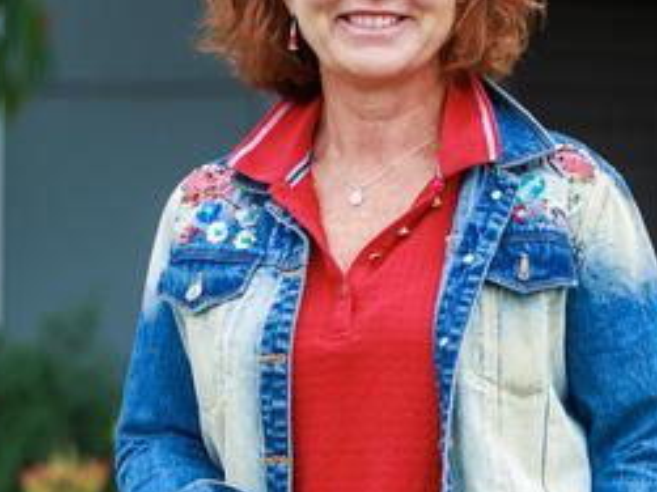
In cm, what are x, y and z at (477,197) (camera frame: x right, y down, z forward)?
(17, -5, 340)

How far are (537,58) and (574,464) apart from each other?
7422 mm

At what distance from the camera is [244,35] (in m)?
3.55

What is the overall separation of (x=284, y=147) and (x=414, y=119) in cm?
16

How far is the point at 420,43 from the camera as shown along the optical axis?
3392mm

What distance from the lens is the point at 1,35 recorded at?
29.3 ft

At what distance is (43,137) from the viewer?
1038 centimetres

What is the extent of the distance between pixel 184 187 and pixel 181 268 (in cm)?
13

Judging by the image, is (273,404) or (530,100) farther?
(530,100)

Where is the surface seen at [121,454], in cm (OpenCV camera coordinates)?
(-25, 25, 360)

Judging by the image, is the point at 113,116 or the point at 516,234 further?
the point at 113,116

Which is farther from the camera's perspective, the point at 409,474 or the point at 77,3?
the point at 77,3

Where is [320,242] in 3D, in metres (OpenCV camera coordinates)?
(-0.01, 0.00, 3.40)

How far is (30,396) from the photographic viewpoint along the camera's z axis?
9586 mm

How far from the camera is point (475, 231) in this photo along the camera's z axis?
336 centimetres

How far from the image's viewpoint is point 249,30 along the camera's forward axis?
354 cm

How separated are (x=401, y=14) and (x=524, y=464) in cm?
52

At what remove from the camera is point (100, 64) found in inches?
405

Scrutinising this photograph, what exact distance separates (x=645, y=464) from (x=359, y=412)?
0.32 metres

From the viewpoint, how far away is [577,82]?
10.9 meters

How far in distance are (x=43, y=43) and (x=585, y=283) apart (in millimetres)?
5580
